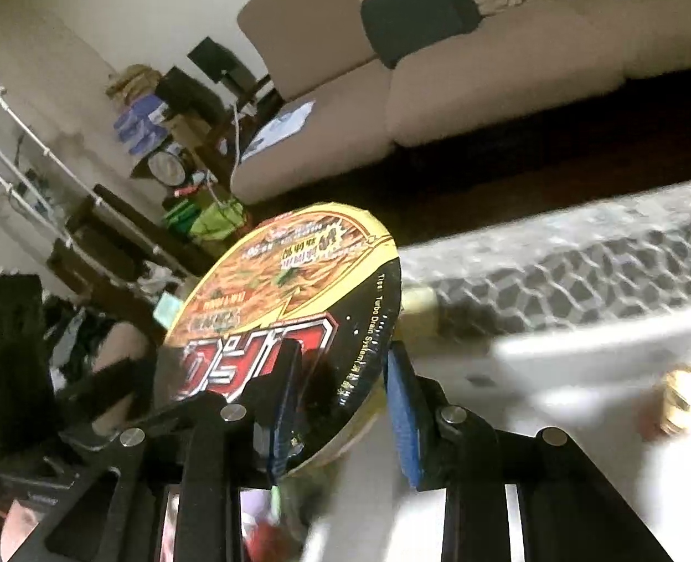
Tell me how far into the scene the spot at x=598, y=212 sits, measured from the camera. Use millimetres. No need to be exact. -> Roughly 299 millimetres.
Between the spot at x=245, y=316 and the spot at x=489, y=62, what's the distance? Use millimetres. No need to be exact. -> Approximately 779 millimetres.
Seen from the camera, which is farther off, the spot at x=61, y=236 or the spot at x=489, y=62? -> The spot at x=61, y=236, by depth.
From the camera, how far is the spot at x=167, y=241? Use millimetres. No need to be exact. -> Maybe 1345 millimetres.
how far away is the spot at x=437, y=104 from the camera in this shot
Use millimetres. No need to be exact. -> I'd say 677 millimetres.
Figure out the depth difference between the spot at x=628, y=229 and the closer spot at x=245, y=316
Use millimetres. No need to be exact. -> 96 millimetres.
